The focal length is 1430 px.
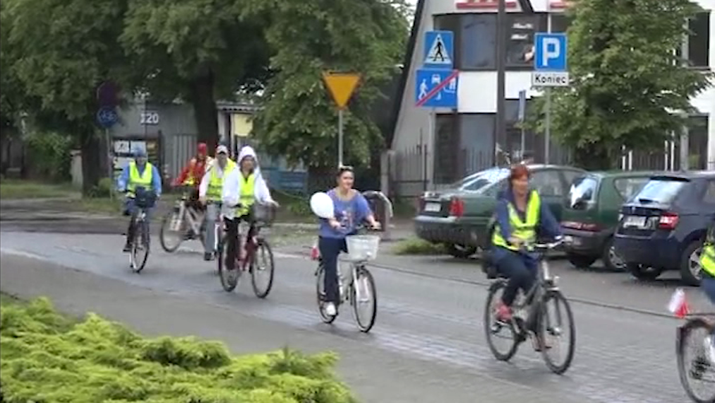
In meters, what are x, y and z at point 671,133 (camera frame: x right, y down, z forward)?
(5.80, -1.24, 26.40)

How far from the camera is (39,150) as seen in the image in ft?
188

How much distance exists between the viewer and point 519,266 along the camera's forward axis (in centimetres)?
1091

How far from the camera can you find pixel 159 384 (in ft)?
22.6

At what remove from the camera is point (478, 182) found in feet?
71.0

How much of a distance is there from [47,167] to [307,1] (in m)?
26.9

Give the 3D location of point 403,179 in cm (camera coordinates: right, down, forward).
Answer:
(130, -63, 4044)

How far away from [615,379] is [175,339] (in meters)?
3.72

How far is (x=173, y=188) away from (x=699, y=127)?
18.4 m

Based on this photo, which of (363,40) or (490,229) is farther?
(363,40)

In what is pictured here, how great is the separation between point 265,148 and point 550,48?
47.5ft

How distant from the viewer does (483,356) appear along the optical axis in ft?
37.8

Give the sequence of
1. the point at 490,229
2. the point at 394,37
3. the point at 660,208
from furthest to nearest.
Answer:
the point at 394,37, the point at 660,208, the point at 490,229

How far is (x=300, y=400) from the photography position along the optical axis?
6962 mm

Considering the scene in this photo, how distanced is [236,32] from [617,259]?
17960mm

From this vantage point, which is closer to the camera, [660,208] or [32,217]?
[660,208]

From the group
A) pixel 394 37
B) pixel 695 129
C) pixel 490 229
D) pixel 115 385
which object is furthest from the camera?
pixel 394 37

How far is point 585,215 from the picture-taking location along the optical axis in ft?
66.3

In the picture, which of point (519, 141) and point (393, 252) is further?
point (519, 141)

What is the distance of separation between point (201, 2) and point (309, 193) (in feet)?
19.1

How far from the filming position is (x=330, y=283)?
43.7 feet

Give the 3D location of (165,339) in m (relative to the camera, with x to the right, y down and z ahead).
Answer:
(-1.06, 0.76, 7.88)

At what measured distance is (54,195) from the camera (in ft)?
153
